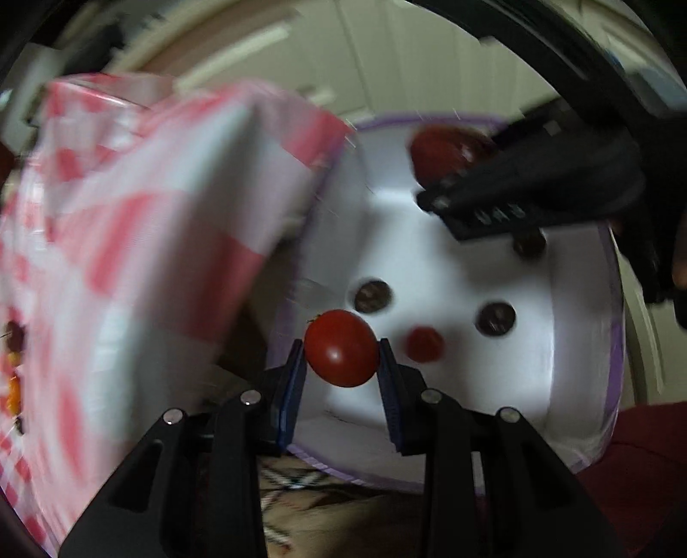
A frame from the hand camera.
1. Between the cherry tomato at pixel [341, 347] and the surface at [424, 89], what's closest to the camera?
That's the cherry tomato at pixel [341, 347].
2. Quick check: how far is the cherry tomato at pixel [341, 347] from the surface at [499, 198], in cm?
Close to 8.2cm.
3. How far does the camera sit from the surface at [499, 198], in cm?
The surface at [499, 198] sits about 7.5cm away.
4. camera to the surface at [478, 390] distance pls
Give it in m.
Looks like 0.226m.
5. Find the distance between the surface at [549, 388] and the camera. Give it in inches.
Somewhere near 7.8in.
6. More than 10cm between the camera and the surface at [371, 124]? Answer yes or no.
Yes.
